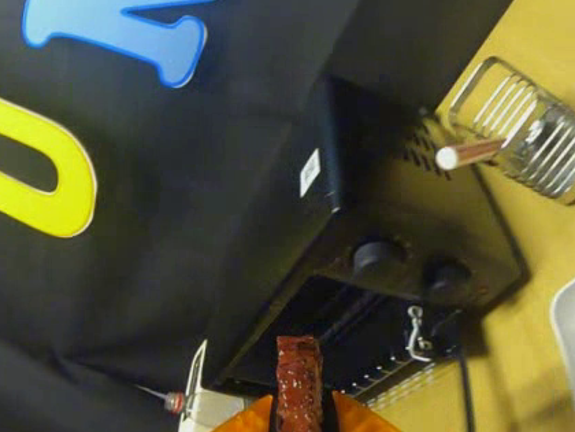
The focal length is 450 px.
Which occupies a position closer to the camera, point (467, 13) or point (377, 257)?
point (377, 257)

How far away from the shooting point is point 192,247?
74.7 centimetres

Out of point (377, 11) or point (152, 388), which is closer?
point (377, 11)

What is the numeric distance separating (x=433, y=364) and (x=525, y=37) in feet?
1.343

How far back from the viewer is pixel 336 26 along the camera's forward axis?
49.1 centimetres

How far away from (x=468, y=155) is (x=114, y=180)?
0.580m

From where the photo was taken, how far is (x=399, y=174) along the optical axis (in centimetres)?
31.5

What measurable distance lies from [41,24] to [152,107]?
0.231 metres

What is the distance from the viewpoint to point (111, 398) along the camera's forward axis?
887mm

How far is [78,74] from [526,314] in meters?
0.644

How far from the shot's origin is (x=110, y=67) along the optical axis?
55.1 cm

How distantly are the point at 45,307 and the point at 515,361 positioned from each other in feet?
2.969

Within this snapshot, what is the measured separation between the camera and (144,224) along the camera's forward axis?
717 mm

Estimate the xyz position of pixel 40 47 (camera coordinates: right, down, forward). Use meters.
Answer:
(-0.367, -0.281, 0.530)

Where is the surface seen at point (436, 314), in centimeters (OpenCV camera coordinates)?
(12.8, 9.7, 35.6)

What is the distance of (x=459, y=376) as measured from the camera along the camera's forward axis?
0.335 m

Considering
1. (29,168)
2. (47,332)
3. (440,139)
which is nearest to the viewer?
(440,139)

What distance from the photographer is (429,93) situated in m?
0.531

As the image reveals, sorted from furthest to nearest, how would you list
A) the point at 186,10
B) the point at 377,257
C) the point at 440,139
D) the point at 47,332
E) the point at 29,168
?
the point at 47,332 → the point at 29,168 → the point at 186,10 → the point at 440,139 → the point at 377,257

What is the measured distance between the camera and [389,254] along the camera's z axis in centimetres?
28.3

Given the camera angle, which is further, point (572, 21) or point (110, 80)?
point (110, 80)

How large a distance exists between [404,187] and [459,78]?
30.5 centimetres

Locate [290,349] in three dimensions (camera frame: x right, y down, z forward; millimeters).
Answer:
(1, 44, 122)
